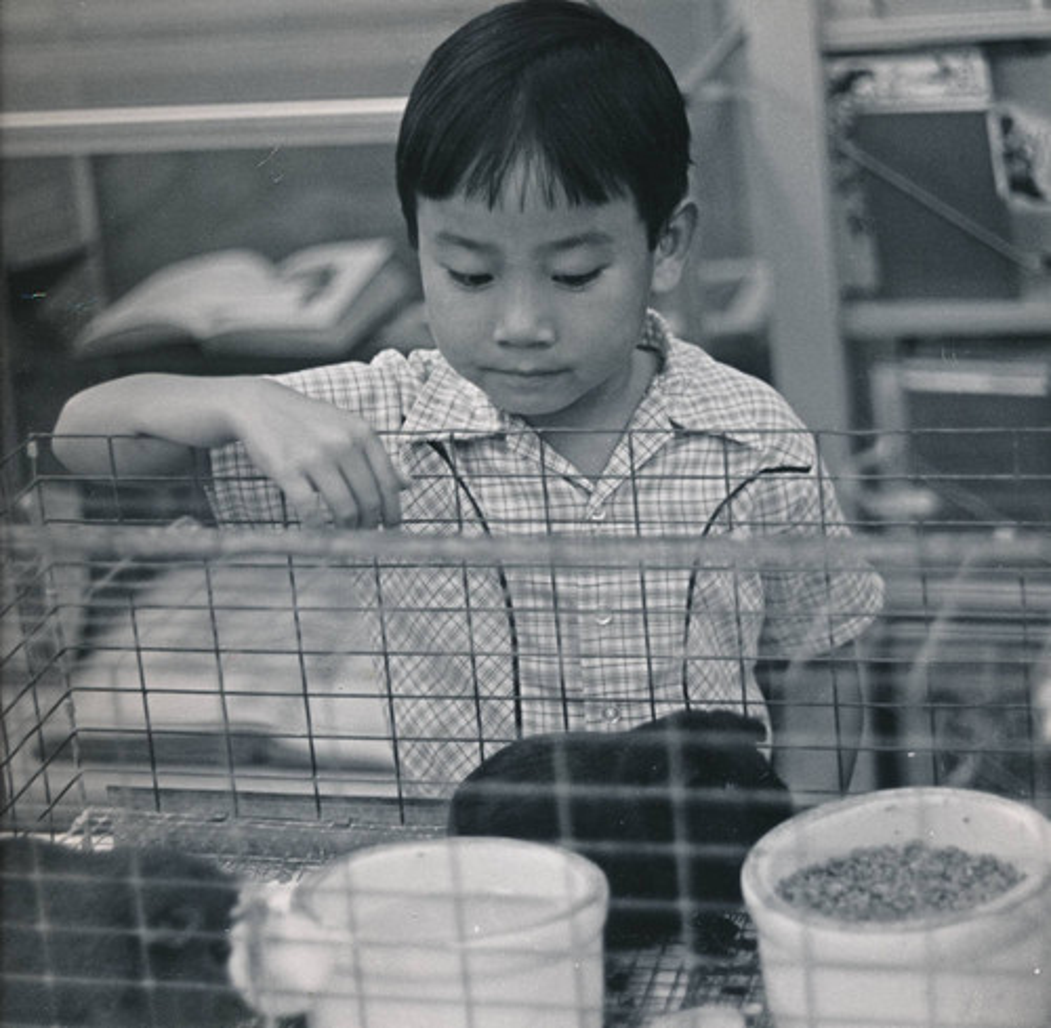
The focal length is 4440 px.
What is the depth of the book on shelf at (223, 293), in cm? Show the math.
Endpoints: (92, 319), (407, 295)
True size: about 24.1 cm
Size in pixels = sqrt((407 - 92)^2 + (319 - 295)^2) = 316 px
Depth = focal length * true size / size in pixels = 4440 * 24.1 / 316 = 338.6 cm
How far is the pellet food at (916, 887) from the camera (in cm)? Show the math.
Endpoints: (780, 899), (1019, 870)
True size: about 10.1 cm
Size in pixels = sqrt((1019 - 780)^2 + (899 - 870)^2) = 241 px
Depth = focal length * true size / size in pixels = 4440 * 10.1 / 241 = 186.1 cm
